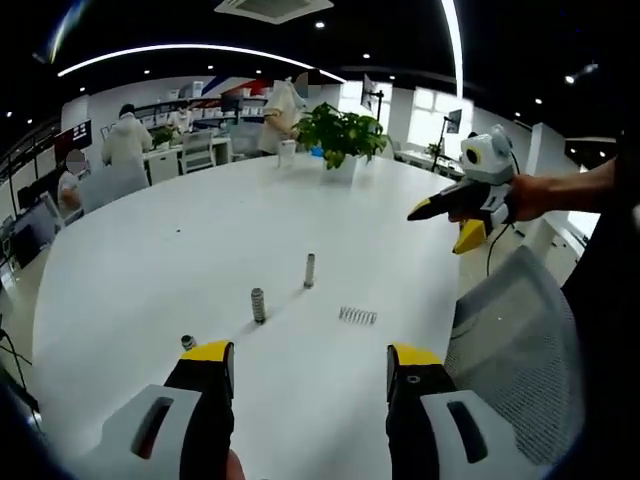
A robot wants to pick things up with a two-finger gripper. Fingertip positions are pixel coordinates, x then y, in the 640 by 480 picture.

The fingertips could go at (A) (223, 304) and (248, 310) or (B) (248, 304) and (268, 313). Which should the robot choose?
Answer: B

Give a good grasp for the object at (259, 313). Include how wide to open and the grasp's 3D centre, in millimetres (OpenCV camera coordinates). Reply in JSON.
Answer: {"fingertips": [[240, 308], [278, 307]], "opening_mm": 50, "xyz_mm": [-71, 74, 254]}

